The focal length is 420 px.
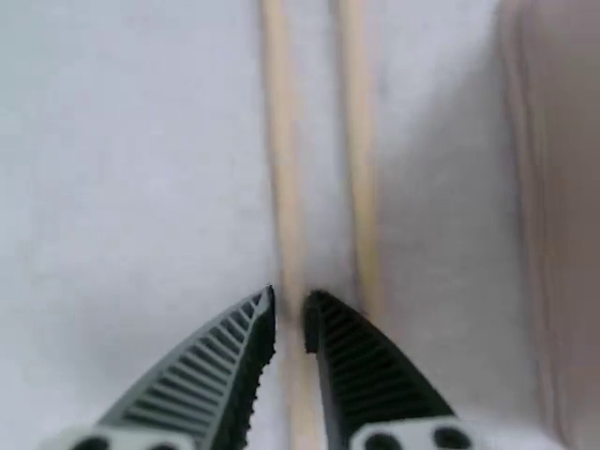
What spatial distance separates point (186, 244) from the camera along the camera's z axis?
129 millimetres

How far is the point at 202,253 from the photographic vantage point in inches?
5.08

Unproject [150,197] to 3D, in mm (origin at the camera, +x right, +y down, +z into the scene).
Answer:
(-45, -8, 126)

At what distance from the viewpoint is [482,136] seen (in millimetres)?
118

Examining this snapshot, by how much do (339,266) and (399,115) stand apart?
4.7 cm

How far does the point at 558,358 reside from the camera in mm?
125

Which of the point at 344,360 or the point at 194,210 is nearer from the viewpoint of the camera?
the point at 344,360

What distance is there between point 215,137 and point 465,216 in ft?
0.248

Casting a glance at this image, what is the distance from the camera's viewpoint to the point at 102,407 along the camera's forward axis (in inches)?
5.56

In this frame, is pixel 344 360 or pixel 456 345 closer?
pixel 344 360

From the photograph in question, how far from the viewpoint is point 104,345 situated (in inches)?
5.38

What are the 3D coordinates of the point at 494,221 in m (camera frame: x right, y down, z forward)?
(0.056, -0.001, 0.122)

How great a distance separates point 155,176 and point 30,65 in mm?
46

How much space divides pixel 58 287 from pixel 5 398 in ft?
0.153

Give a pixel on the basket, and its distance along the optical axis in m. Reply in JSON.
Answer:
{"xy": [553, 235], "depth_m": 0.117}

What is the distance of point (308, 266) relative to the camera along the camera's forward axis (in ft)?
0.422

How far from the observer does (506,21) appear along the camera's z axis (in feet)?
0.365
